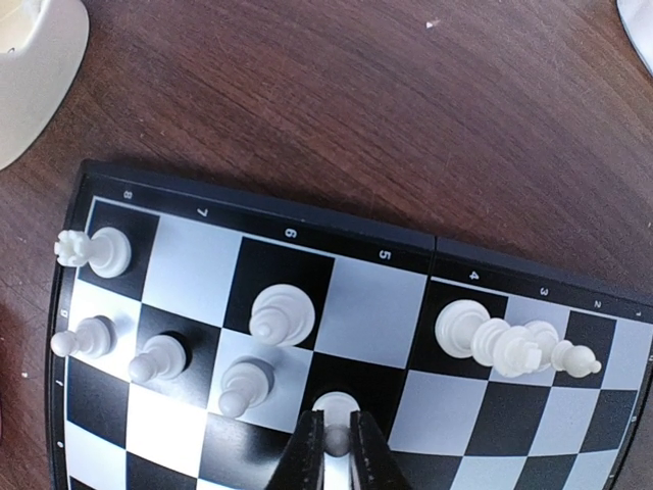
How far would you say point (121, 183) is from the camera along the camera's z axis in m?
0.112

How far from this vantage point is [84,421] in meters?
0.104

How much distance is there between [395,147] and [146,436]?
0.492ft

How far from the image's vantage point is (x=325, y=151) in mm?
132

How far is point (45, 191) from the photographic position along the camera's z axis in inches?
5.00

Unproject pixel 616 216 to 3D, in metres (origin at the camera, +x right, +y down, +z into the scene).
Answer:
(0.145, -0.013, 0.135)

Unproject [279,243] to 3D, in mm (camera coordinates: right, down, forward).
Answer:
(-17, 0, 112)

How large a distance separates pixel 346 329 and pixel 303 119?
82 millimetres

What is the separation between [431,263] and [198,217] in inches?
3.17

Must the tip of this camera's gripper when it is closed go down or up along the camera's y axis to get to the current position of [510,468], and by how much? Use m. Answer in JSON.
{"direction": "down", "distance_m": 0.038}

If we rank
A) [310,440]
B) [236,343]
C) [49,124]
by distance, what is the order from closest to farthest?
[310,440], [236,343], [49,124]

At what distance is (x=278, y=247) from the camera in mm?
112

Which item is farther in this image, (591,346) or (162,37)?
(162,37)

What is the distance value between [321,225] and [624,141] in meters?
0.176

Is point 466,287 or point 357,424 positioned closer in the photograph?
point 357,424

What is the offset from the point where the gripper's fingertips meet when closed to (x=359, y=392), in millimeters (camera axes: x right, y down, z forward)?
(8, -4, 17)

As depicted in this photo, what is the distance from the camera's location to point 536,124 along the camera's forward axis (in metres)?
0.136

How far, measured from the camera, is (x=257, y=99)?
13.3 centimetres

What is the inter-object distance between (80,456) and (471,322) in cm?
16.8

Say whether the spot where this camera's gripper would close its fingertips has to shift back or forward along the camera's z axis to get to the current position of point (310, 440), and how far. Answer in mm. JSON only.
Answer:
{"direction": "back", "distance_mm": 18}

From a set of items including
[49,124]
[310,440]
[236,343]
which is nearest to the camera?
[310,440]

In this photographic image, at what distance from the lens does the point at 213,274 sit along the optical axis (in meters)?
0.111

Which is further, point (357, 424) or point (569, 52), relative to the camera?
point (569, 52)

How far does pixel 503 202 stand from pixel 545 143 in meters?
0.040

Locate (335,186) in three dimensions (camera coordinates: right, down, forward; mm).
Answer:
(1, -21, 131)

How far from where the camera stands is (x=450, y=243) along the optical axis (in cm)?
11.5

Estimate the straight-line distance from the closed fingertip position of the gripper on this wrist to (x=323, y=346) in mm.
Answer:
27
